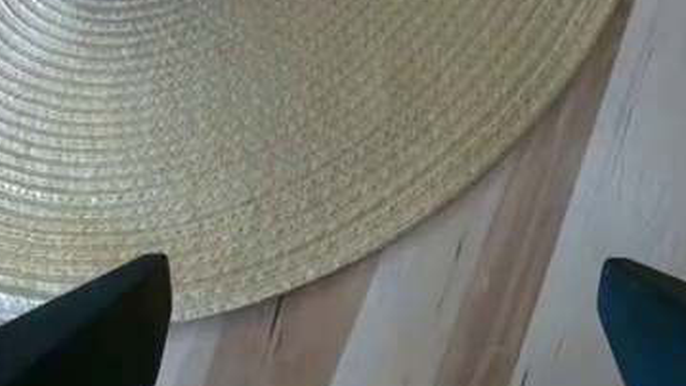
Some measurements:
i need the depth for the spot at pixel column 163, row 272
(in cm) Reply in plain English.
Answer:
10.3 cm, roughly.
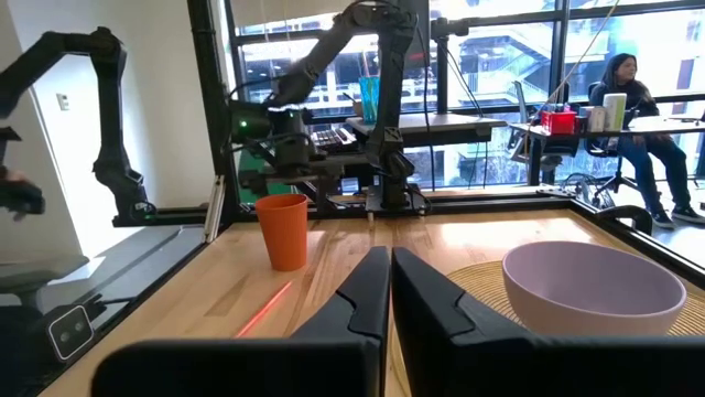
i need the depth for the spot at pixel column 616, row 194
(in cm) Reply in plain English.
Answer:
288.5 cm, roughly.
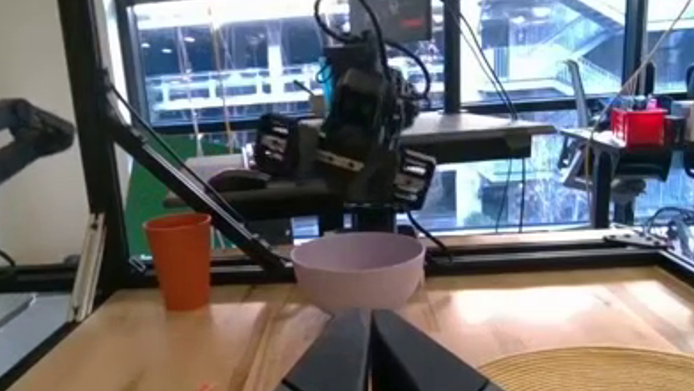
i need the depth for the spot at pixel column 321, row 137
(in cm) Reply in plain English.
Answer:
55.5 cm, roughly.
